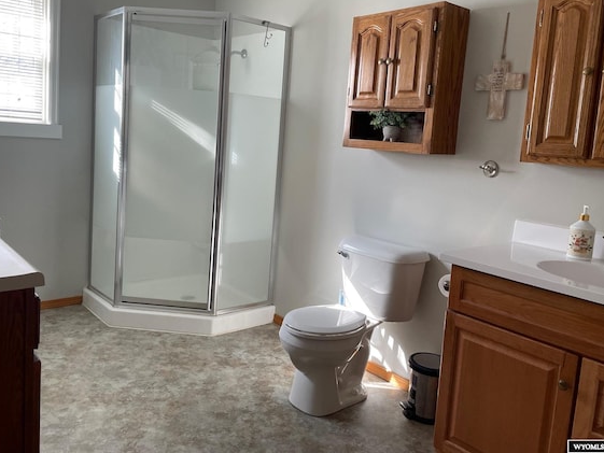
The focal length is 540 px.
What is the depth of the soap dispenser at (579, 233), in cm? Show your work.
Edge pixels: (586, 205), (579, 259)
True size: about 20.8 cm
Size in the image = sqrt((586 - 579)^2 + (259 - 205)^2) = 54 px
Distance = focal length * true size / size in the image = 540 * 20.8 / 54 = 208.0 cm
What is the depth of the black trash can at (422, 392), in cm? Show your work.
Edge pixels: (423, 351), (416, 421)
True size: about 32.3 cm
Size in the image = sqrt((423 - 416)^2 + (421 - 351)^2) = 70 px
Distance = focal length * true size / size in the image = 540 * 32.3 / 70 = 249.2 cm
